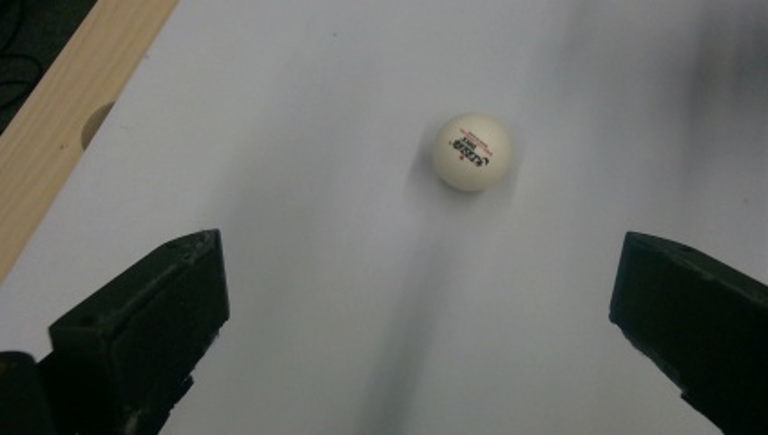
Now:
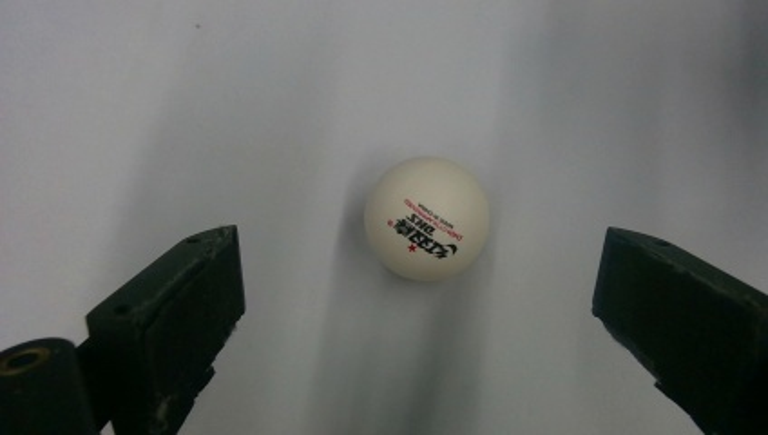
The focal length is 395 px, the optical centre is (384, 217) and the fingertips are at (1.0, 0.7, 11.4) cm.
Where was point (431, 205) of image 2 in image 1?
[476, 133]
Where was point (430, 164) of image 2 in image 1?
[477, 114]
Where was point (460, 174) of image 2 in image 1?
[496, 124]
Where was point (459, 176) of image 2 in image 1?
[495, 124]
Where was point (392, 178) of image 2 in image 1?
[453, 120]
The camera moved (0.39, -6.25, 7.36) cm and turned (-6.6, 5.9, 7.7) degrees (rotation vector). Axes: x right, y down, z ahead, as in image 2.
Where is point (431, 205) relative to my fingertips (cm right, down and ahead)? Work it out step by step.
Match in image 1: (476, 133)
Lens distortion: small
With the camera's turn undone = (476, 133) rotated by (6.6, -5.9, -7.7) degrees = (421, 77)
Shift in y = 77 - 205 = -128 px
Pixels from centre = 77 - 217 = -140 px
Depth = (focal length × move down - pixels from centre × move ahead) / shift = (395 × (-6.25) - (-140) × 7.36) / (-128) = (-2468.75 - (-1030.4)) / (-128) = -1438.35 / (-128) = 11.2 cm
Right of the camera = (x - centre x) × depth / focal length = (431 - 384) × 11.2 / 395 = 1.3 cm
Down from the camera = (y - centre y) × depth / focal length = (205 - 217) × 11.2 / 395 = -0.3 cm
Offset = (right, down, depth) - fingertips = (1.3, -0.3, 11.2) - (1.0, 0.7, 11.4) = (0.3, -1.0, -0.2) cm
Between the fingers? maybe
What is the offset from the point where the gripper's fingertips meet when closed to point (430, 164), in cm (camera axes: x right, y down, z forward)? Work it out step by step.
Match in image 1: (477, 114)
Lens distortion: small
With the camera's turn undone = (477, 114) rotated by (6.6, -5.9, -7.7) degrees = (420, 57)
Shift in y = 57 - 164 = -107 px
Pixels from centre = 57 - 217 = -160 px
Depth = (focal length × move down - pixels from centre × move ahead) / shift = (395 × (-6.25) - (-160) × 7.36) / (-107) = (-2468.75 - (-1177.6)) / (-107) = -1291.15 / (-107) = 12.1 cm
Right of the camera = (x - centre x) × depth / focal length = (430 - 384) × 12.1 / 395 = 1.4 cm
Down from the camera = (y - centre y) × depth / focal length = (164 - 217) × 12.1 / 395 = -1.6 cm
Offset = (right, down, depth) - fingertips = (1.4, -1.6, 12.1) - (1.0, 0.7, 11.4) = (0.4, -2.3, 0.7) cm
Between the fingers? no
